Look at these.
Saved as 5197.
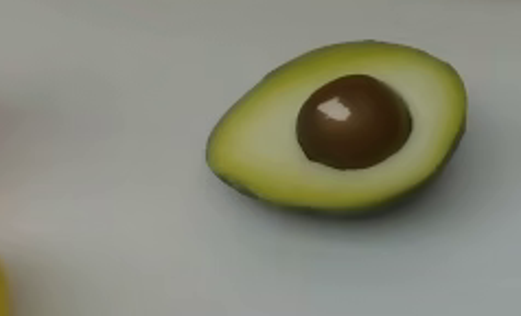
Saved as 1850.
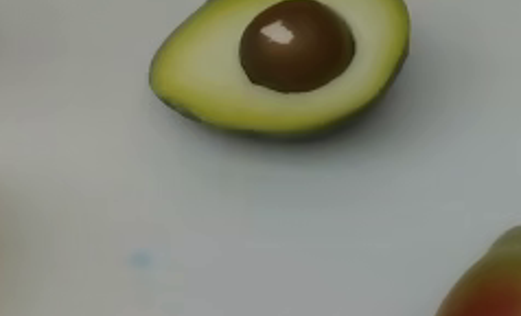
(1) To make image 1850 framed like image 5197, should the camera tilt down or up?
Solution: up
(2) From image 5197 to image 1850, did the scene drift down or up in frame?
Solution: up
